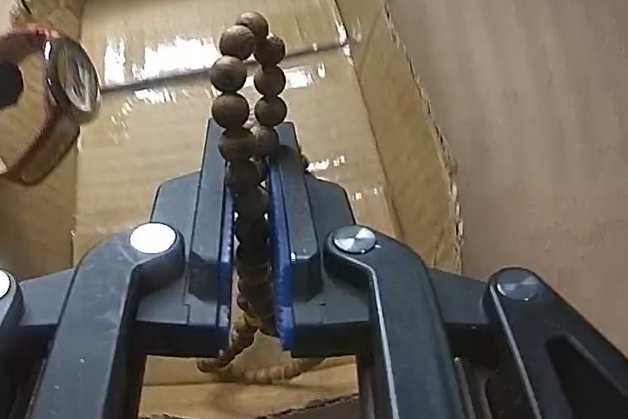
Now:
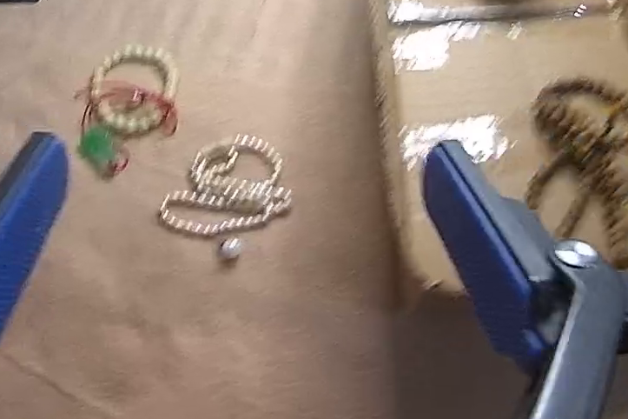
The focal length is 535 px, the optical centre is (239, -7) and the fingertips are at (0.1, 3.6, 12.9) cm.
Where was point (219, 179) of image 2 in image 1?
out of view
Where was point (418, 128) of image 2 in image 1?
[89, 210]
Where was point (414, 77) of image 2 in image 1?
[94, 153]
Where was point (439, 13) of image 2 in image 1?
[132, 75]
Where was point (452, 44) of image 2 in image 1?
[141, 111]
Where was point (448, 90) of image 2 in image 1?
[131, 164]
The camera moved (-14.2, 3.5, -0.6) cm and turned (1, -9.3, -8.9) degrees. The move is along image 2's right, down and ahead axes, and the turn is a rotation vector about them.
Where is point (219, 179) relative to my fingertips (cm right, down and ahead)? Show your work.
In image 1: out of view, so can't triangulate
Depth ≈ 26.5 cm
Right of the camera ≈ -1.1 cm
Down from the camera ≈ 9.6 cm
From the fingertips = (right, down, depth) − fingertips = (-1.1, 9.6, 26.5) − (0.1, 3.6, 12.9) = (-1.2, 6.0, 13.6) cm
Between the fingers? no
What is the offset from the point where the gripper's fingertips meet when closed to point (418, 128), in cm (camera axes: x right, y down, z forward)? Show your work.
In image 1: (89, 210)
Lens distortion: too large to triangulate
Depth ≈ 26.0 cm
Right of the camera ≈ 9.2 cm
Down from the camera ≈ 7.0 cm
From the fingertips = (right, down, depth) − fingertips = (9.2, 7.0, 26.0) − (0.1, 3.6, 12.9) = (9.1, 3.4, 13.1) cm
Between the fingers? no
